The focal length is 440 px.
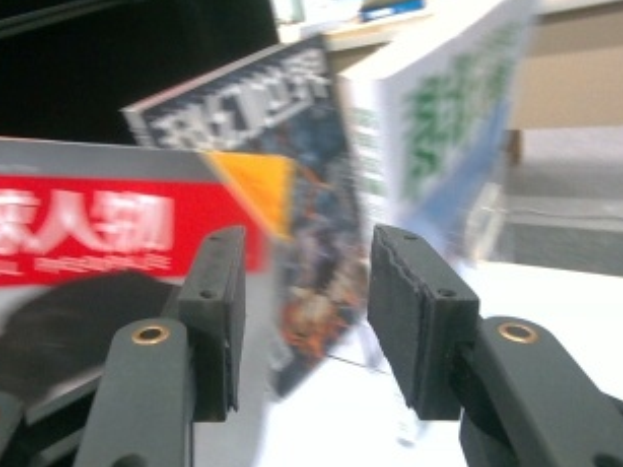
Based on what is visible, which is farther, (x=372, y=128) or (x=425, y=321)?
(x=372, y=128)

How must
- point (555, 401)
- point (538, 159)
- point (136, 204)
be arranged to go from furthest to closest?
point (538, 159) > point (136, 204) > point (555, 401)

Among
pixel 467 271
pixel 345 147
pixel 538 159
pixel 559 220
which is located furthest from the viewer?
pixel 538 159

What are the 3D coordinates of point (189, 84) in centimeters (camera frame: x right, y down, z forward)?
(-8.6, -10.5, 30.4)

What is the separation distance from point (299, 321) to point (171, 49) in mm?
1185

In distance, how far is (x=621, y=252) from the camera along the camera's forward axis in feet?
4.655

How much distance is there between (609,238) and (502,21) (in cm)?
147.0

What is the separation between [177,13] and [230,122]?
46.59 inches

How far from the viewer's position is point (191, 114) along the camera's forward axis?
302mm

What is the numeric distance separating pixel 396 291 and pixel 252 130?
0.909 ft

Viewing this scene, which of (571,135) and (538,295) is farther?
(571,135)

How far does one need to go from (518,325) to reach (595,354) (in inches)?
13.67

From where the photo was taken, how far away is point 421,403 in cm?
8.0

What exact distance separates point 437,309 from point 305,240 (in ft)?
1.041

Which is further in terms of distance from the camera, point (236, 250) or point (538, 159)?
point (538, 159)

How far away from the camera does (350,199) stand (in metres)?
0.428

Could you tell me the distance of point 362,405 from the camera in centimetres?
36.2

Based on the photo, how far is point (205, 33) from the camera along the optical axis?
1329 millimetres

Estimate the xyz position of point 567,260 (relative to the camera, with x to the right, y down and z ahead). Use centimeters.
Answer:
(78.5, 8.4, 144.0)

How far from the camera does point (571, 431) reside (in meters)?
0.053

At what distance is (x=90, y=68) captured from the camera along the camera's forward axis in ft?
3.680

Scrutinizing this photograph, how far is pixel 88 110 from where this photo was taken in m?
1.130

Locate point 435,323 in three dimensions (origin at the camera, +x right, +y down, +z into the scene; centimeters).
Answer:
(2.0, 1.5, 7.4)
